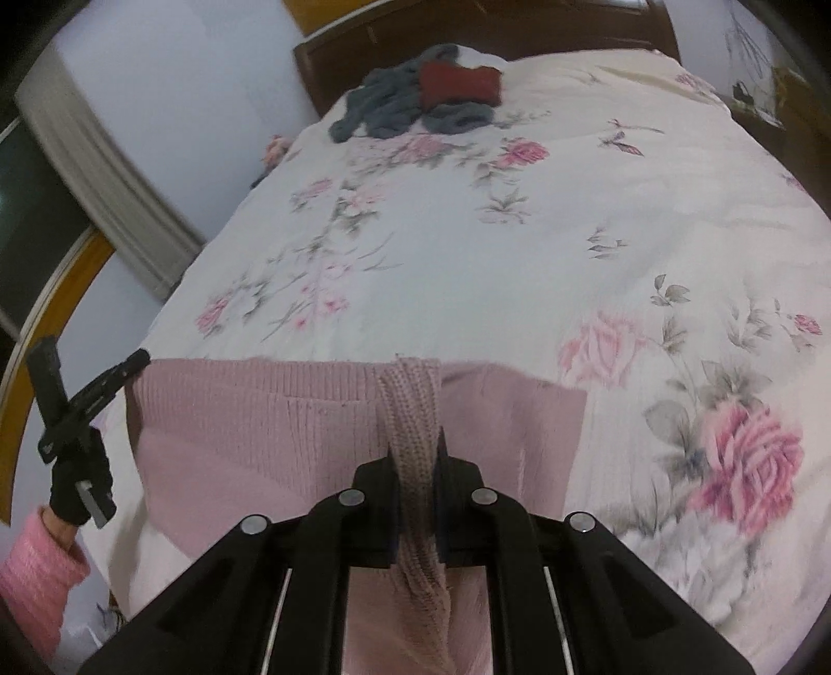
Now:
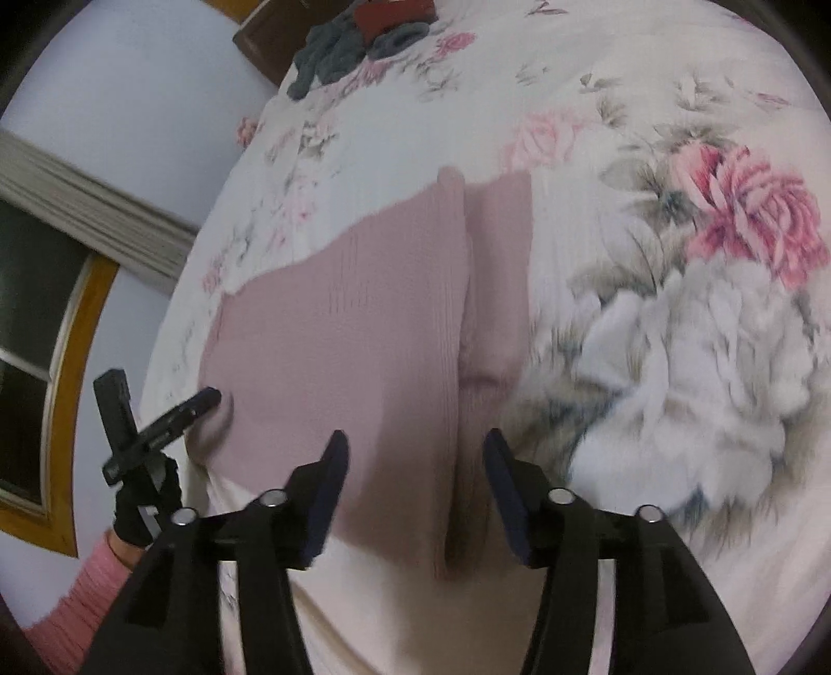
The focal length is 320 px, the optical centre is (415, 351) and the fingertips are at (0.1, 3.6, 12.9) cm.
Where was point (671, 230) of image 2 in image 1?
[683, 484]
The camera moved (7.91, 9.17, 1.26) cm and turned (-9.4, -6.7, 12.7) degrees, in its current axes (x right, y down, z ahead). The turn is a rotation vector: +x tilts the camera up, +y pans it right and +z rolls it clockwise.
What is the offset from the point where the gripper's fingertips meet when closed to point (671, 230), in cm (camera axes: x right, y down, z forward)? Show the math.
Same point in image 1: (683, 484)
Lens distortion: too large to triangulate
Depth by eye ≈ 12.4 cm
Right of the camera ≈ 14.1 cm
Down from the camera ≈ -6.7 cm
Offset = (right, down, depth) - fingertips = (14.1, -6.7, 12.4) - (0.1, 3.6, 12.9) = (14.0, -10.3, -0.5) cm
Between the fingers? no
